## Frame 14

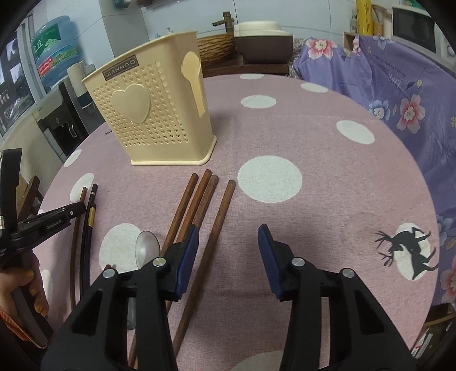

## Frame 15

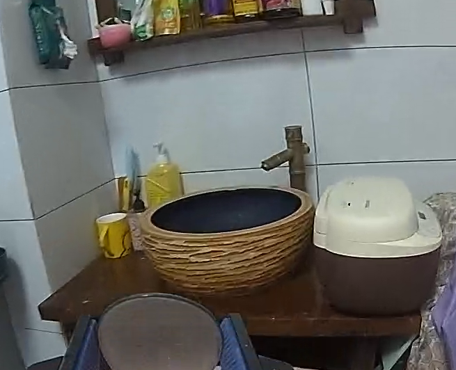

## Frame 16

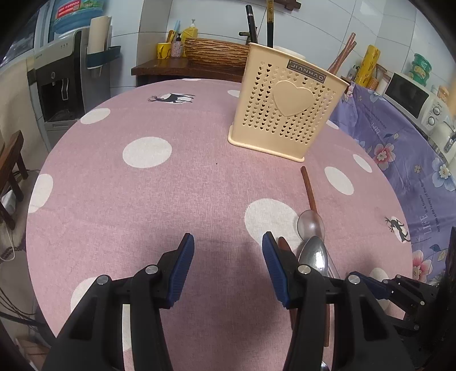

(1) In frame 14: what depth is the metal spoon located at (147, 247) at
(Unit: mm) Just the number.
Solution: 140
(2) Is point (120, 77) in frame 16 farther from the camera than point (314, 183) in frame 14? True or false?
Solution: True.
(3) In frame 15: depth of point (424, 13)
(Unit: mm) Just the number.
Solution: 978
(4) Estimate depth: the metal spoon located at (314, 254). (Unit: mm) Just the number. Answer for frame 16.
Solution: 149
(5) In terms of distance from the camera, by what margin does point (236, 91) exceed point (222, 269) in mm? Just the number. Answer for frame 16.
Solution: 314
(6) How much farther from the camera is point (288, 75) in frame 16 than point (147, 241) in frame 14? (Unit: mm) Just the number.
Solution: 28
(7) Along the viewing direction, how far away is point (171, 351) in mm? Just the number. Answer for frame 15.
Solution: 112
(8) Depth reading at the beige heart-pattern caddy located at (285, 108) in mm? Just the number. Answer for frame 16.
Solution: 208
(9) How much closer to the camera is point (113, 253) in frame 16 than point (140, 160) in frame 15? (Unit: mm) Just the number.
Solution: 1112
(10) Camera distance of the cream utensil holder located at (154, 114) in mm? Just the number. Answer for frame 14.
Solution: 168
